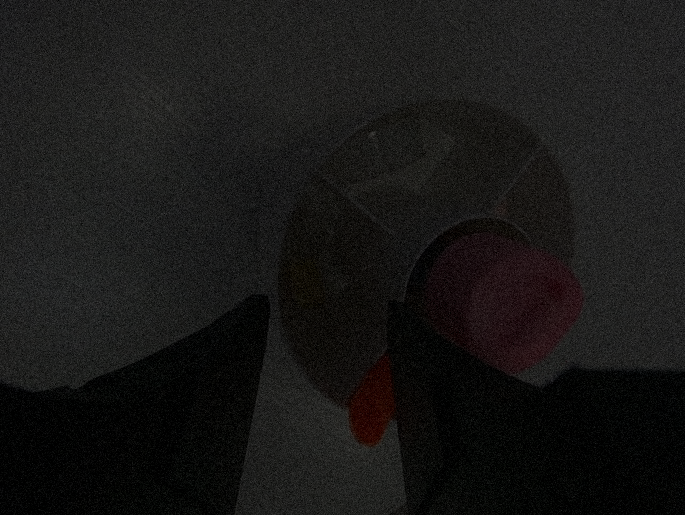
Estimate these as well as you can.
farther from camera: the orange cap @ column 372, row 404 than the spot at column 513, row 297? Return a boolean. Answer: True
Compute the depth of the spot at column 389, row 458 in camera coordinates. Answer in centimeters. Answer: 33cm.
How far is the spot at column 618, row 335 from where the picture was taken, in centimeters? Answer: 37cm.
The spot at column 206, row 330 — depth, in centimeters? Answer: 11cm.
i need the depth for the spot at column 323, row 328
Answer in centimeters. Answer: 23cm.
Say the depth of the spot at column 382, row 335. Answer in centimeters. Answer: 19cm.
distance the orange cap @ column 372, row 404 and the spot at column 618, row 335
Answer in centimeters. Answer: 31cm.
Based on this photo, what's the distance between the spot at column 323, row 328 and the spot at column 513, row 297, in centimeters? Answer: 12cm.
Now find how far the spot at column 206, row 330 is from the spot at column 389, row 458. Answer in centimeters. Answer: 27cm.
